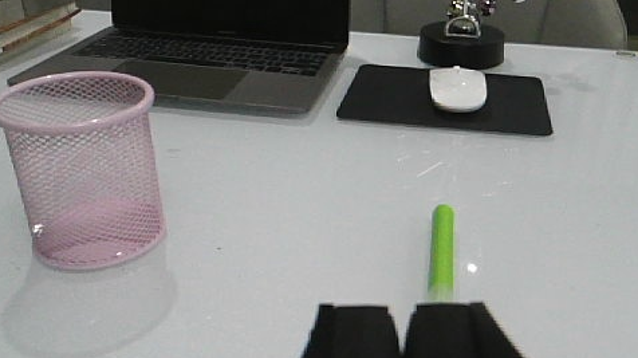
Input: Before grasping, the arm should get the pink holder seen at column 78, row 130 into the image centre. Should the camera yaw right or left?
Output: left
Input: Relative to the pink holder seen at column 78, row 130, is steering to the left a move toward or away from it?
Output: toward
